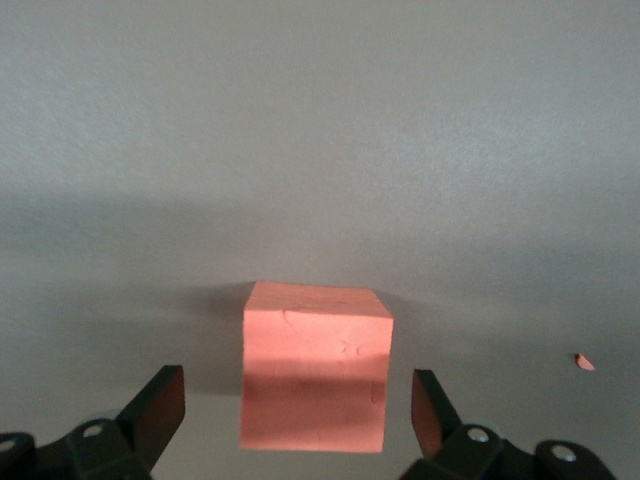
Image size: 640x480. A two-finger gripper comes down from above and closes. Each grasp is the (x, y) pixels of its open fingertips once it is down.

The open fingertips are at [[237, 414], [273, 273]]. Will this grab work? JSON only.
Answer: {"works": true}

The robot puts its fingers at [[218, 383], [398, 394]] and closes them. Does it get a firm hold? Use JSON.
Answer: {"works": true}

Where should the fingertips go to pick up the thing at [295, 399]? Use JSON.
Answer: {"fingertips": [[225, 348], [398, 358]]}

